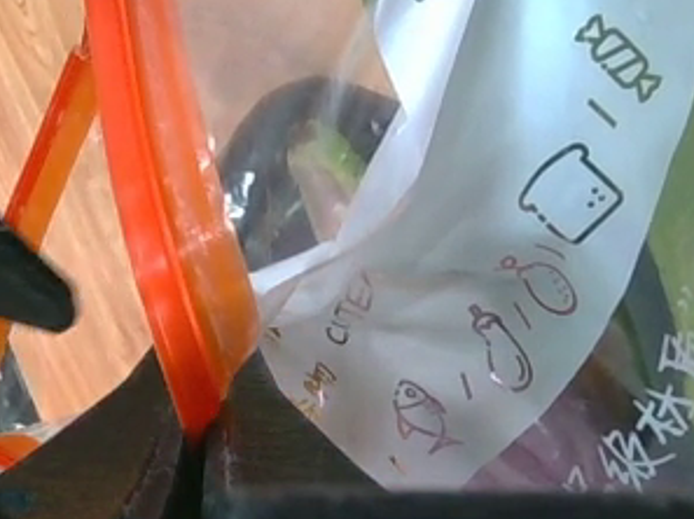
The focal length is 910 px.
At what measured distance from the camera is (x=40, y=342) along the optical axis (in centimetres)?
37.9

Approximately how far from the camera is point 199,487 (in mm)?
88

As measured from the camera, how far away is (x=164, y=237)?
0.079m

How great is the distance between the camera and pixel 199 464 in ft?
0.295

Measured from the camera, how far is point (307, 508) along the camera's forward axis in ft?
0.111

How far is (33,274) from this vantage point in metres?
0.166

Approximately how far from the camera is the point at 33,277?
166 millimetres

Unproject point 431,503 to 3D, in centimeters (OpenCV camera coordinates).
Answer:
(0.3, 0.9, 3.4)

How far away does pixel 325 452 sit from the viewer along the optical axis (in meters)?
0.090

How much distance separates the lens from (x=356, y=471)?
0.273 feet
